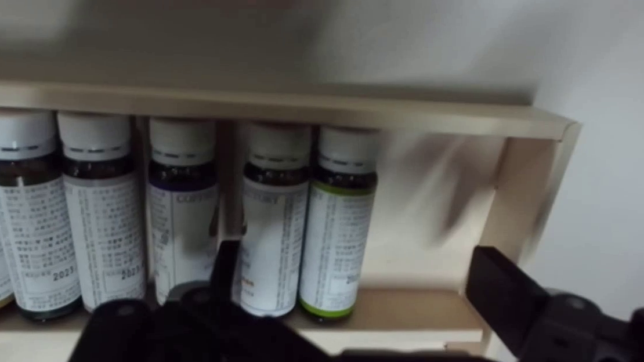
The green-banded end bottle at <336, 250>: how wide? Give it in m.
Roughly 0.02 m.

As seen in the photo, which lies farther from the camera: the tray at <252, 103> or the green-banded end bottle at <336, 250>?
The green-banded end bottle.

